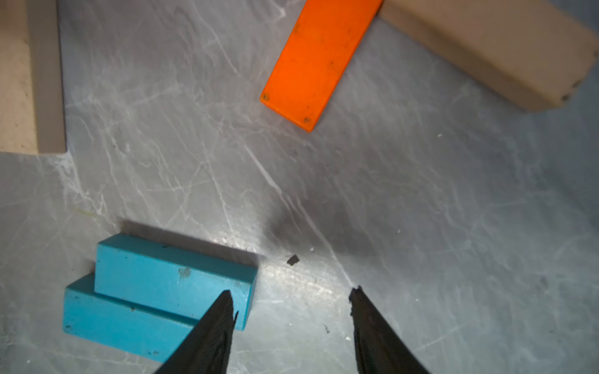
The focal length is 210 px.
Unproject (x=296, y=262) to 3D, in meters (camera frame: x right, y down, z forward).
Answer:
(0.002, 0.044, 0.125)

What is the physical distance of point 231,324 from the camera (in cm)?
9.3

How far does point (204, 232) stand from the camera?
0.415ft

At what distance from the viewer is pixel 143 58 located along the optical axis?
0.376 feet

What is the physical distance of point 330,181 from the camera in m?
0.117

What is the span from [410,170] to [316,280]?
79mm

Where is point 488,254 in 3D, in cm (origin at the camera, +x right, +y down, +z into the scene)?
(10.8, 3.7, 11.6)

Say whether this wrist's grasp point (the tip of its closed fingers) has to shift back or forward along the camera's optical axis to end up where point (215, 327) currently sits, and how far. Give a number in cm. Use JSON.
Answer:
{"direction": "back", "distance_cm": 2.1}

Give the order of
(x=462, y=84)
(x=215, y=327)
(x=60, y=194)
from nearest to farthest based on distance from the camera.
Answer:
1. (x=215, y=327)
2. (x=462, y=84)
3. (x=60, y=194)

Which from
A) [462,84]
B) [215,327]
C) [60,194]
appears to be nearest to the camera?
[215,327]

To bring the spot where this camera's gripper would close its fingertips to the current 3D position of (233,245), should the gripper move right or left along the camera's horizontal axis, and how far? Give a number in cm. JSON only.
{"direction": "left", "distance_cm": 3.7}

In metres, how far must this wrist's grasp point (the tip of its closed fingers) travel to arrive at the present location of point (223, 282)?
0.043

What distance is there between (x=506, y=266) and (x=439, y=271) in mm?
36

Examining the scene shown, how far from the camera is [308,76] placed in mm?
96

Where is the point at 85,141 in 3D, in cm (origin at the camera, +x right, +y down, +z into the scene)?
(-12.3, -2.3, 12.4)

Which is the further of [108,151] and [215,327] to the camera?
[108,151]

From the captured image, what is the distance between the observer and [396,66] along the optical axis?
10.6 cm

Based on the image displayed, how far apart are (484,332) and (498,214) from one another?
0.218 feet

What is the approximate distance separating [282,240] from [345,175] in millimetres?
51

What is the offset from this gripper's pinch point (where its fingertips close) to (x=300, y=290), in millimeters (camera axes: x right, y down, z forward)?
(4, 10, 32)

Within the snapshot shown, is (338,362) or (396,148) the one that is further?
(338,362)

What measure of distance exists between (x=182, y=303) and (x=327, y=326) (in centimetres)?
8.6

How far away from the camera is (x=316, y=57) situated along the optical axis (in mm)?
95

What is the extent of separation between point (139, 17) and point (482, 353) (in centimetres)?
26.3

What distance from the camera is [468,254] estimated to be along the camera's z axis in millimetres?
117

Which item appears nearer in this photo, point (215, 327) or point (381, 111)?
point (215, 327)

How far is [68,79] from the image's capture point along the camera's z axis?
0.392ft
